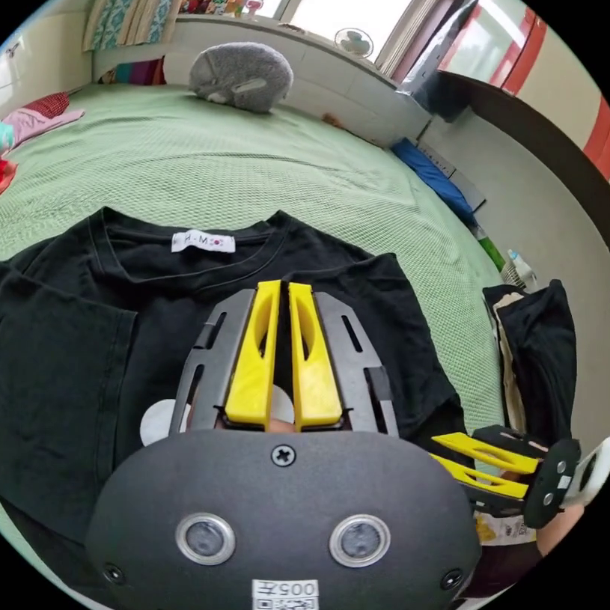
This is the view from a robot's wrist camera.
<question>Tell me: the spot at (254, 238) or the spot at (455, 364), which is nearer the camera?</question>
<answer>The spot at (254, 238)</answer>
<question>Which object lies further away from the lens, the spot at (379, 126) or the spot at (141, 174)?</question>
<answer>The spot at (379, 126)</answer>
<question>Give the depth of the spot at (341, 194) relative to the camera.</question>
<answer>399 millimeters</answer>
